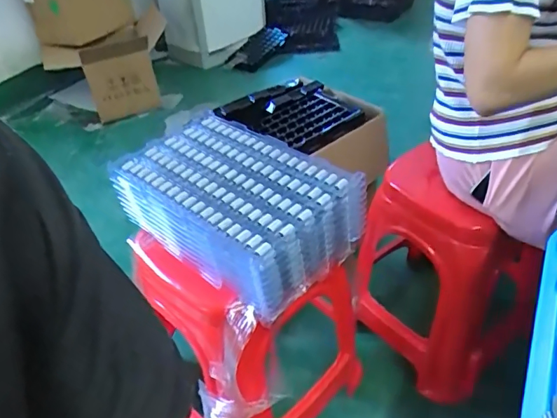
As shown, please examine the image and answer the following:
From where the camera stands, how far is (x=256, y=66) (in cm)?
267.9

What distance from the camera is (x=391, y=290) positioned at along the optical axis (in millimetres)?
1425

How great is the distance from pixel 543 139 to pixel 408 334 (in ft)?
1.62

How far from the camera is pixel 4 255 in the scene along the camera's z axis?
0.21 m

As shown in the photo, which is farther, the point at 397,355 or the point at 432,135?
the point at 397,355

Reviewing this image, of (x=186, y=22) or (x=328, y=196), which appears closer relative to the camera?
(x=328, y=196)

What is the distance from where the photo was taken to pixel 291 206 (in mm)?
706

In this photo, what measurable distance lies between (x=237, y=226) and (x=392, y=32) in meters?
1.79

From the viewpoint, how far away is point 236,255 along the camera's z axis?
65.4 cm

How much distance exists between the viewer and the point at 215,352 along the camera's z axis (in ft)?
2.52

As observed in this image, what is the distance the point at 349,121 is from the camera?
1.26 m

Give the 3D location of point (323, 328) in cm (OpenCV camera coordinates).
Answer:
(12.4, 33.1, 131.3)

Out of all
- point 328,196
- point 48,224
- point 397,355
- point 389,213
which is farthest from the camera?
point 397,355

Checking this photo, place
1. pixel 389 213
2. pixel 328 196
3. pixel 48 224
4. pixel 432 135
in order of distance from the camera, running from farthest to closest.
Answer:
1. pixel 389 213
2. pixel 432 135
3. pixel 328 196
4. pixel 48 224

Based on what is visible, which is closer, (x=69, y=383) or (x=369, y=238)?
(x=69, y=383)

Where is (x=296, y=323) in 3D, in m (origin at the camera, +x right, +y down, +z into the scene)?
(0.045, 0.292, 1.208)

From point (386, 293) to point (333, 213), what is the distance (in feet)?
2.63

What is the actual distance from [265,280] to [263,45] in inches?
93.98

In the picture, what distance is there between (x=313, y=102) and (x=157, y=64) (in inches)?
60.37

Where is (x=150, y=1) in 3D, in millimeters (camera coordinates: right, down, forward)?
(-709, -1154, 2635)

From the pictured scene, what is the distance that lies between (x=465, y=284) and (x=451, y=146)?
26.8cm

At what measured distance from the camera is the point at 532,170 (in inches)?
29.05

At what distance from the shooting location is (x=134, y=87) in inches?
85.42
